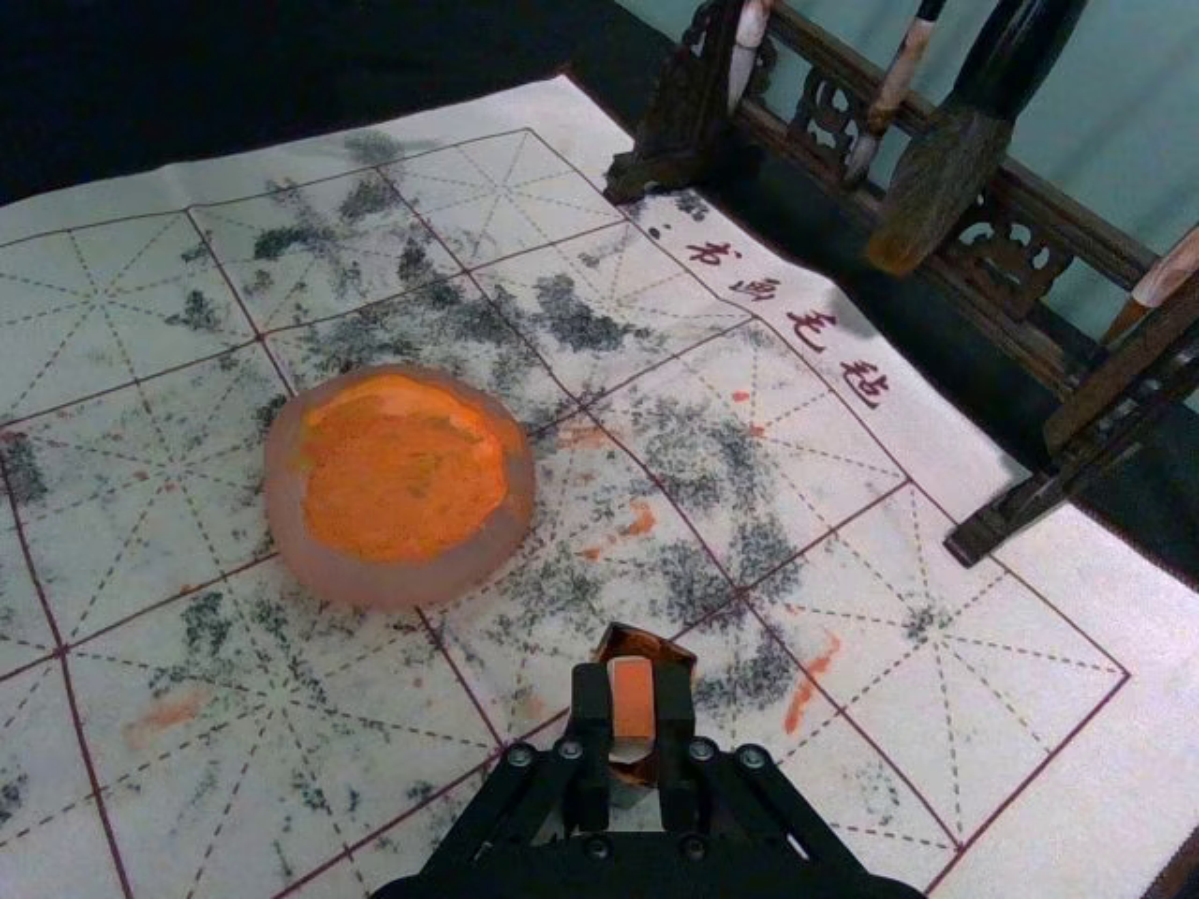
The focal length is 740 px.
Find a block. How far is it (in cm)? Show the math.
Position in the image: (636, 699)
Edge pixels: (630, 656), (633, 763)
Apparent span = √((633 - 630)² + (763 - 656)²) = 107 px
True span ≈ 2.2 cm
Distance = focal length × true span / apparent span = 740 × 2.2 / 107 = 15.2 cm
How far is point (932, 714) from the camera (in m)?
0.24
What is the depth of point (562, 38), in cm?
51.1
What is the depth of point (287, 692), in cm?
22.4
